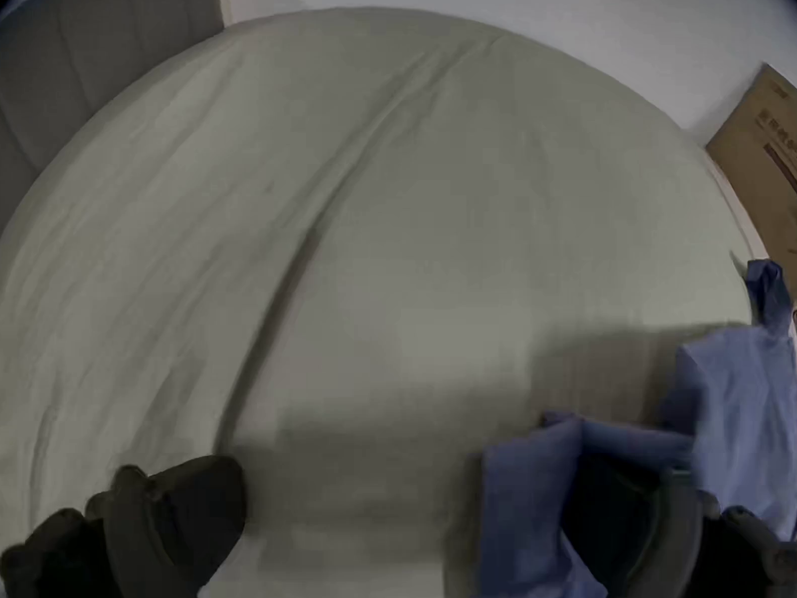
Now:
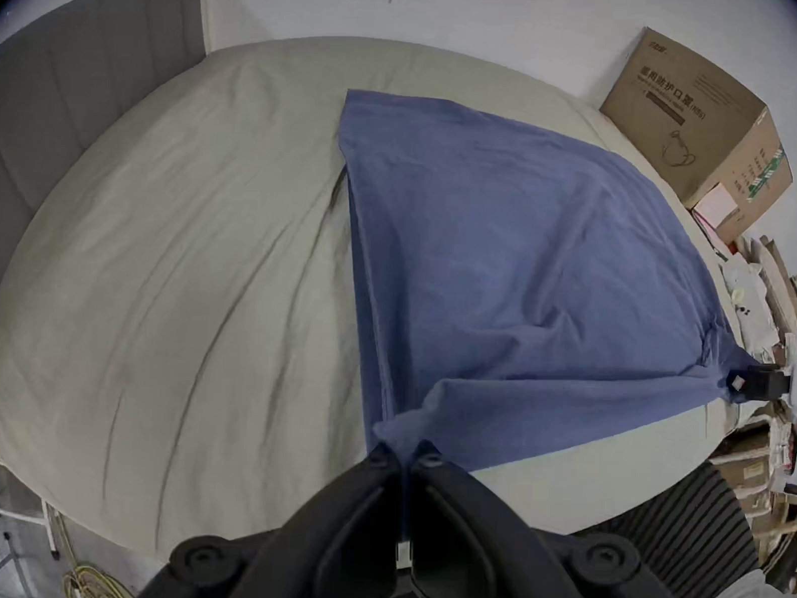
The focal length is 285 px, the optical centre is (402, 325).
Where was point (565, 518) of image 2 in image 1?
out of view
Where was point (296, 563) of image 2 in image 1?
on the gripper
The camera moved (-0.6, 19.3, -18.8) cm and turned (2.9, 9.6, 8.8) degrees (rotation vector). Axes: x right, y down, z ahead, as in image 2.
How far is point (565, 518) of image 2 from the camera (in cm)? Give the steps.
Same point in image 1: out of view, so can't triangulate
Depth ≈ 15.0 cm
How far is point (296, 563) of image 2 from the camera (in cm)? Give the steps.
Same point in image 1: it moves with the camera, so can't triangulate
Depth ≈ 4.3 cm
